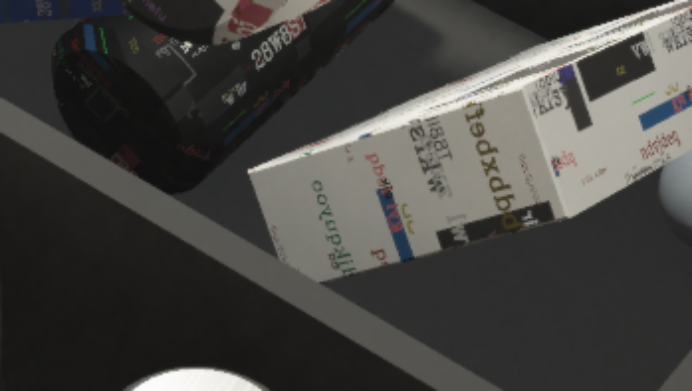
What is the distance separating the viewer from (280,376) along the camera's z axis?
671mm

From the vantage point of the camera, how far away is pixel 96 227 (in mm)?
682

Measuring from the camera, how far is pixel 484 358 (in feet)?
2.603

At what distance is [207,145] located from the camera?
79.5 centimetres

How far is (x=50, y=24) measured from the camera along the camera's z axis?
885 mm

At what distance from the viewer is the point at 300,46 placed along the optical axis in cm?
82.3

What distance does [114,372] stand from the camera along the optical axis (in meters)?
0.723
